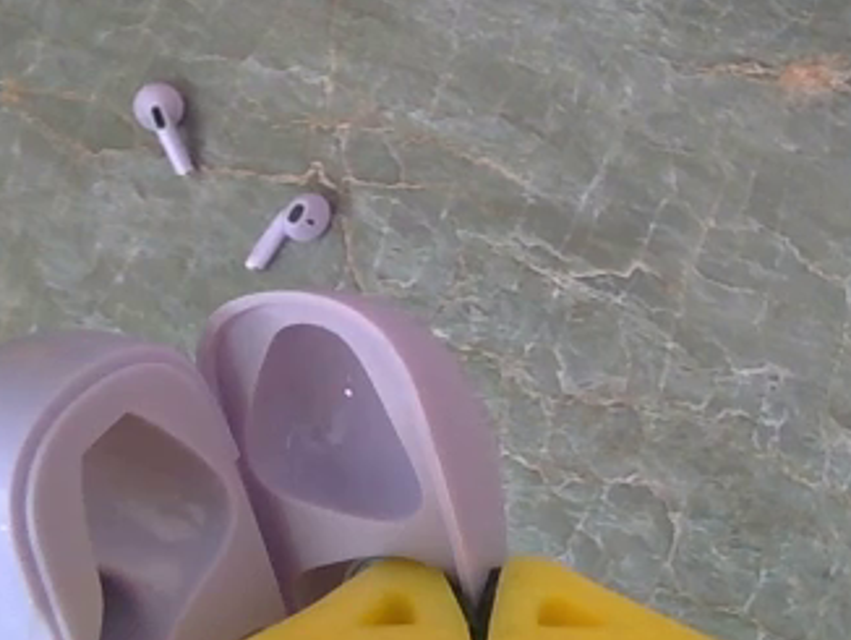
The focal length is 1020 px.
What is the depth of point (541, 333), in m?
0.298
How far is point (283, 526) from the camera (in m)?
0.088
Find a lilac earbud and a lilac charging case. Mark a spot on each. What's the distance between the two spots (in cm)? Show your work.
Lilac earbud: pixel (306, 218), depth ≈ 31.1 cm
Lilac charging case: pixel (92, 510), depth ≈ 7.5 cm
Offset in the image plane ≈ 3.5 cm
Depth offset = 31.1 − 7.5 = 23.6 cm
Total distance = √(offset in the image plane² + depth offset²) = √(3.5² + 23.6²) = 23.9 cm
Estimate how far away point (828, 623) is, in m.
0.266
